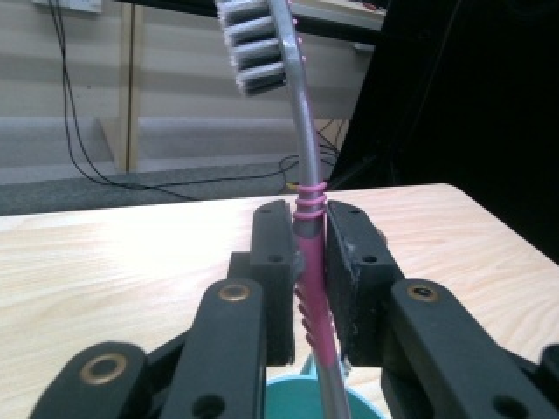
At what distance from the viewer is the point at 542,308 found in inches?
16.41

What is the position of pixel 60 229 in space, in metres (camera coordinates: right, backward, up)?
(-0.192, -0.326, -0.018)

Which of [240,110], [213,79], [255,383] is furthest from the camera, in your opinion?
[240,110]

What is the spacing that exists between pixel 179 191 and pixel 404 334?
1553mm

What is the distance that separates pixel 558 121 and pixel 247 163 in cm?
124.0

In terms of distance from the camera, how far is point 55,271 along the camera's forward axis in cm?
29.1

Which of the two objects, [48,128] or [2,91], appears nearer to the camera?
[2,91]

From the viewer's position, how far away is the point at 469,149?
1270 millimetres

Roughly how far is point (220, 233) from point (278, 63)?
29.6cm

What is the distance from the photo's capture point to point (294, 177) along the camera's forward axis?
1.89m

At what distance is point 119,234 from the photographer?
0.34 m

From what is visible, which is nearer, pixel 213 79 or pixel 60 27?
pixel 60 27

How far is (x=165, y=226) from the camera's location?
1.195 ft

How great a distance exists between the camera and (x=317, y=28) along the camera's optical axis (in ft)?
3.79

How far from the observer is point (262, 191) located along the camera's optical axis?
1.72m

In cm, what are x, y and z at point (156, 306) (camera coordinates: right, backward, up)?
(-9.6, -29.1, -7.5)

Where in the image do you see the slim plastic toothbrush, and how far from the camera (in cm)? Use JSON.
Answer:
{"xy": [311, 262], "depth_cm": 10.0}

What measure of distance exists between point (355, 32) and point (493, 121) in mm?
512
